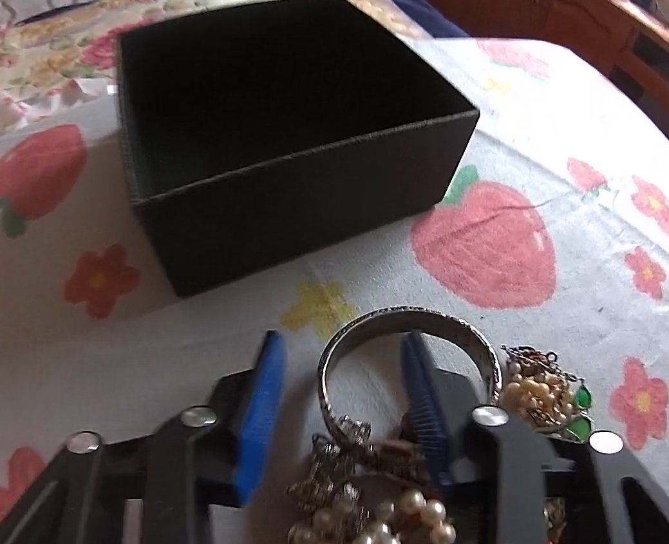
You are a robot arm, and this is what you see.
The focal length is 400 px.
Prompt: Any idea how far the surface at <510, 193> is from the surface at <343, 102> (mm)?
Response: Looks like 105 mm.

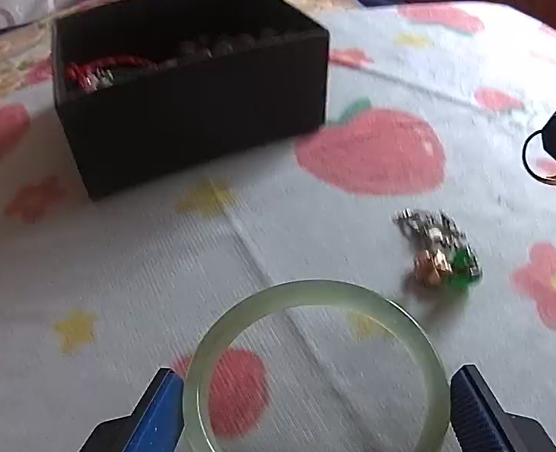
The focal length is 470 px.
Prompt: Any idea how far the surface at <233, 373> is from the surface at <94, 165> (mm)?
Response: Looks like 112 mm.

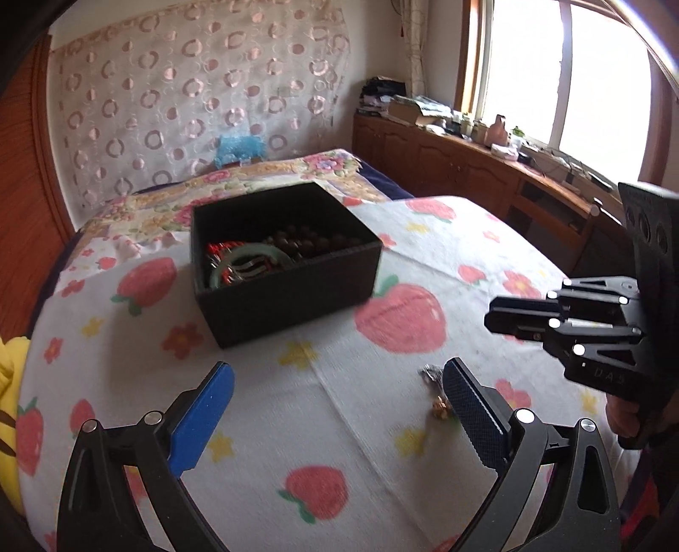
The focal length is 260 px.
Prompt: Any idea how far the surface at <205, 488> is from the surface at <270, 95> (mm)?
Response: Looks like 2109 mm.

